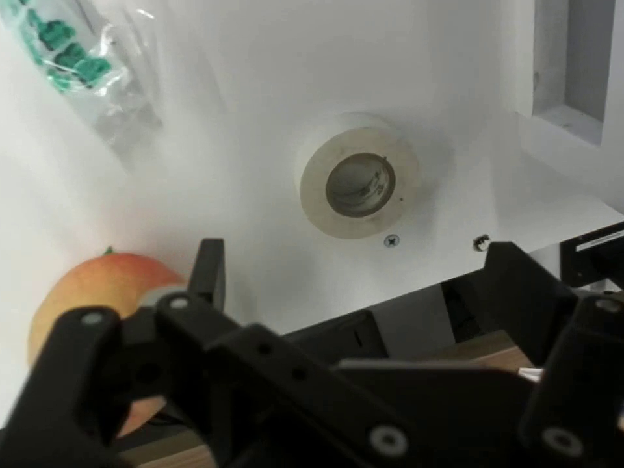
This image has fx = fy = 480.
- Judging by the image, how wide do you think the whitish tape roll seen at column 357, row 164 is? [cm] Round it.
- Probably around 5 cm.
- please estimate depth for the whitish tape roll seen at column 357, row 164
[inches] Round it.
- Roughly 9 in.
